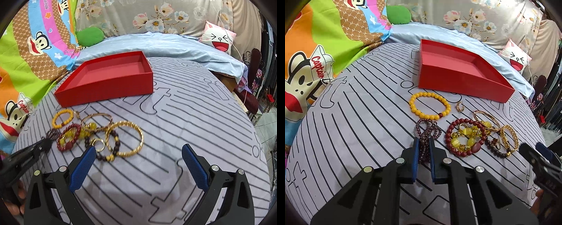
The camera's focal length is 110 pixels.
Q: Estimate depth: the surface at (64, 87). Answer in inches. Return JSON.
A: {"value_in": 9.4}
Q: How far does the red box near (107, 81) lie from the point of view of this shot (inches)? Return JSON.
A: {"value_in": 7.7}
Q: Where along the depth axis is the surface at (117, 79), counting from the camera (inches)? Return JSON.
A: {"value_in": 7.6}
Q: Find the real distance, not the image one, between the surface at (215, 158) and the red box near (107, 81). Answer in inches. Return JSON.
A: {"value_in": 9.0}
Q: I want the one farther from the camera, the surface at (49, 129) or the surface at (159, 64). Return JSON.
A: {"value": "surface at (159, 64)"}
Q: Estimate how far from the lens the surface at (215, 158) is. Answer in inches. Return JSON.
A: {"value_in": 4.7}
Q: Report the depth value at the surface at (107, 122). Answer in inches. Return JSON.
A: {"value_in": 7.5}
